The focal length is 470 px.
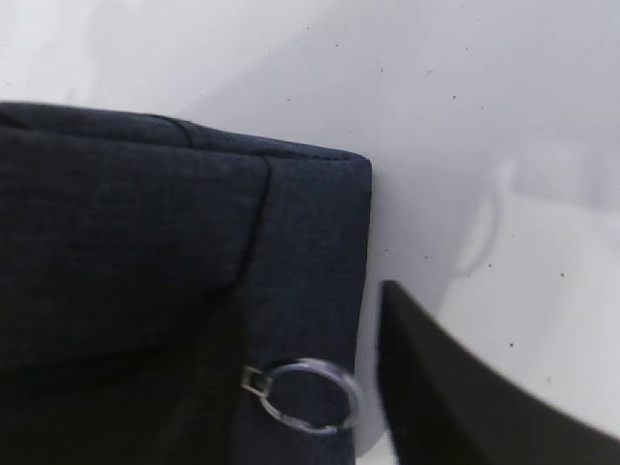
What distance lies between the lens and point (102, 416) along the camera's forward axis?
67mm

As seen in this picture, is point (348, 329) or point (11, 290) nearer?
point (11, 290)

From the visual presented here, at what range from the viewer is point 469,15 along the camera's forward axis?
0.571 ft

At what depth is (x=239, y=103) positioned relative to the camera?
0.251 meters

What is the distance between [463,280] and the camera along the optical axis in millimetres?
173

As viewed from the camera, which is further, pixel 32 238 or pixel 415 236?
pixel 415 236

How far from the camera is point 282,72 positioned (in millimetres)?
232

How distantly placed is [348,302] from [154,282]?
0.085 m

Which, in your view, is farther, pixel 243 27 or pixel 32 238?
pixel 243 27

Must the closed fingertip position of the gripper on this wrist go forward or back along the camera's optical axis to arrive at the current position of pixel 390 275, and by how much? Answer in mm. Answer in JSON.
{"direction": "forward", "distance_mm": 69}

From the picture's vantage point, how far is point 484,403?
0.229 ft

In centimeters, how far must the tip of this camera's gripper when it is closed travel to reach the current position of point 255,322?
1.4

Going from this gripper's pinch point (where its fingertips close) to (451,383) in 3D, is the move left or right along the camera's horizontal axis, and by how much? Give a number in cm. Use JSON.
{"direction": "right", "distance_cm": 2.3}

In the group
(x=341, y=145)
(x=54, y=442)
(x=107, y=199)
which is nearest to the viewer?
(x=54, y=442)

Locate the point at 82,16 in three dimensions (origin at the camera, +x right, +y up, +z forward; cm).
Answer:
(-17.8, 15.3, 37.2)

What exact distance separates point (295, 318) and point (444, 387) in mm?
68

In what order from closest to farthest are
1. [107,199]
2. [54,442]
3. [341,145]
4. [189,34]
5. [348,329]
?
[54,442] → [107,199] → [348,329] → [341,145] → [189,34]

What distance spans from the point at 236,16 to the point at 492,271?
0.603 feet

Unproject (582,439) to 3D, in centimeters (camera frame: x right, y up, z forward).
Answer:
(3.4, -2.8, 6.0)

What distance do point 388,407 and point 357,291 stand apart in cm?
6.5

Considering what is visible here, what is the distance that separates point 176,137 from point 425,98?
4.60 inches

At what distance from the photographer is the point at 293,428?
14.1 centimetres

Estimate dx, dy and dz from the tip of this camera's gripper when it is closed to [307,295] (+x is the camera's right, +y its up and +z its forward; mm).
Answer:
(0, 1, 20)

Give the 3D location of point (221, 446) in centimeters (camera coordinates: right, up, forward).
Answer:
(-1.8, -4.6, 9.6)

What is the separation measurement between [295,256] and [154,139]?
0.054m

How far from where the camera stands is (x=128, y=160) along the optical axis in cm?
8.6

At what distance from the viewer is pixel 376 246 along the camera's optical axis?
195 millimetres
